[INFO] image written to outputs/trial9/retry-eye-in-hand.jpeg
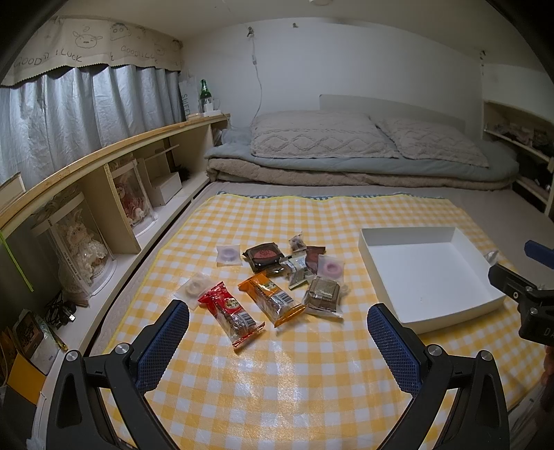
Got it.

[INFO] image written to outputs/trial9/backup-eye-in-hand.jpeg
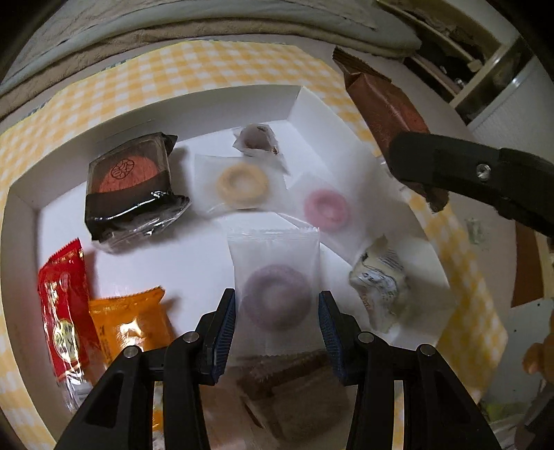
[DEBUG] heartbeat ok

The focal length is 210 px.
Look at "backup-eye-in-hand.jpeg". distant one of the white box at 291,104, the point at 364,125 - the point at 364,125
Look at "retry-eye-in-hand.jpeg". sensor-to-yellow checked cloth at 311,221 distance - 0.60 m
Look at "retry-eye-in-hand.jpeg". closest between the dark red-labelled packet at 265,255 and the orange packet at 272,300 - the orange packet
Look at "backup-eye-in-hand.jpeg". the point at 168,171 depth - 0.12 m
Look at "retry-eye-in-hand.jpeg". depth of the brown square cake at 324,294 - 0.35 m
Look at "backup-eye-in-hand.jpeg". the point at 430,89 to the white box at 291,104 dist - 1.18 m
